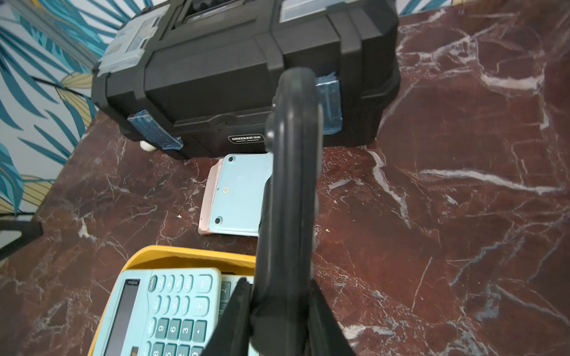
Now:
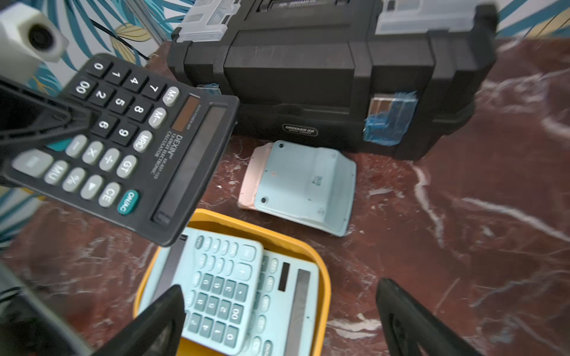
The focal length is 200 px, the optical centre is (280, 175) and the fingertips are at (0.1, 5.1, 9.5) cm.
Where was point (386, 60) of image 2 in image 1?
[294, 46]
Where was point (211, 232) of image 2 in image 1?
[165, 269]
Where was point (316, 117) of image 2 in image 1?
[254, 121]
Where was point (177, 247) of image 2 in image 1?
[128, 295]
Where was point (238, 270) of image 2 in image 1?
[195, 306]
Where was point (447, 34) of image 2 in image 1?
[344, 6]
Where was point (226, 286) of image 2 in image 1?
[183, 328]
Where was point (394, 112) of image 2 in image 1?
[322, 98]
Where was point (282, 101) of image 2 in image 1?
[215, 113]
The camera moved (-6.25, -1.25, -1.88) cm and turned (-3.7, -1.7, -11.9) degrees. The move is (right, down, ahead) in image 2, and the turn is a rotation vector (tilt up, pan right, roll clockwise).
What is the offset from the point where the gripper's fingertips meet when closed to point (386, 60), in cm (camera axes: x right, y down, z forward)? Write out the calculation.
Same point in image 1: (294, 46)
Lens distortion: small
Corrected for the turn = (294, 46) rotated by (3.7, 1.7, 11.9) degrees = (330, 33)
Parallax in x = 330 - 386 = -56 px
Pixels from centre = 330 - 280 = 50 px
Depth = (focal length · move right - pixels from centre · move ahead) / parallax = (200 · (-6.25) - 50 · (-1.88)) / (-56) = (-1250 - (-94)) / (-56) = -1156 / (-56) = 20.6 cm
Right of the camera ≈ 10.9 cm
Down from the camera ≈ -11.0 cm
From the fingertips = (right, down, depth) - fingertips = (10.9, -11.0, 20.6) - (0.1, 5.1, 9.5) = (10.8, -16.1, 11.1) cm
Would the fingertips close on that exact spot? no
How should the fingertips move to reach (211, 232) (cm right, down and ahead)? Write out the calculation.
Same point in image 1: (165, 269)
Lens distortion: small
Corrected for the turn = (165, 269) rotated by (3.7, 1.7, 11.9) degrees = (160, 229)
Parallax in x = 160 - 211 = -51 px
Pixels from centre = 160 - 280 = -120 px
Depth = (focal length · move right - pixels from centre · move ahead) / parallax = (200 · (-6.25) - (-120) · (-1.88)) / (-51) = (-1250 - 225.6) / (-51) = -1475.6 / (-51) = 28.9 cm
Right of the camera ≈ -10.0 cm
Down from the camera ≈ 7.7 cm
From the fingertips = (right, down, depth) - fingertips = (-10.0, 7.7, 28.9) - (0.1, 5.1, 9.5) = (-10.1, 2.6, 19.4) cm
Would the fingertips close on that exact spot? no
